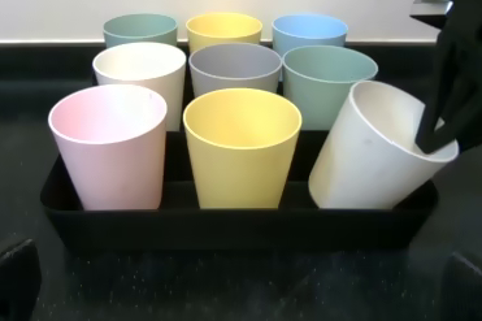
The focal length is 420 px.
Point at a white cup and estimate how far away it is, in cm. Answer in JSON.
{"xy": [372, 166], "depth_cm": 25.2}
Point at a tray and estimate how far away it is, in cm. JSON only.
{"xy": [296, 225], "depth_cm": 27.1}
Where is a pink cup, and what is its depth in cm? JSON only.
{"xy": [105, 120], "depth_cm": 30.5}
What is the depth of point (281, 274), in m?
0.273
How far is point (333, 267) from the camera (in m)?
0.279
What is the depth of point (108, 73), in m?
0.349
